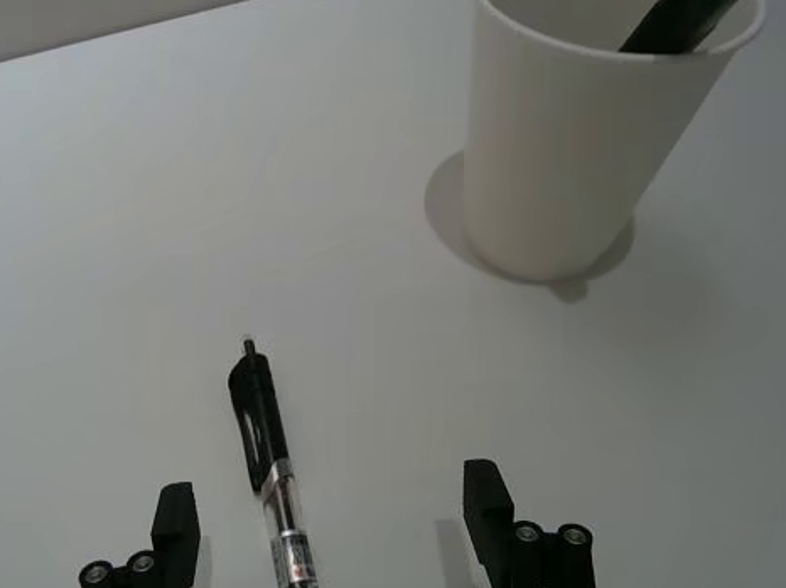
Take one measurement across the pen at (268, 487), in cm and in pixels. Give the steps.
Physical size ≈ 1.5 cm
Edge pixels: (253, 491), (294, 482)
Size in pixels = √((294 - 253)² + (491 - 482)²) = 42 px
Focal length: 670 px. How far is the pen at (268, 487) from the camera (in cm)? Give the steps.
Depth = focal length · physical size / size in pixels = 670 · 1.5 / 42 = 23.9 cm
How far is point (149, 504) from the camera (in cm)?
21.9
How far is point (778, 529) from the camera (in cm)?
22.8
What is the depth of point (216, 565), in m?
0.210
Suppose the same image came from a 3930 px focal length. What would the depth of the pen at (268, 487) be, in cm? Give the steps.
Depth = focal length · physical size / size in pixels = 3930 · 1.5 / 42 = 140.4 cm
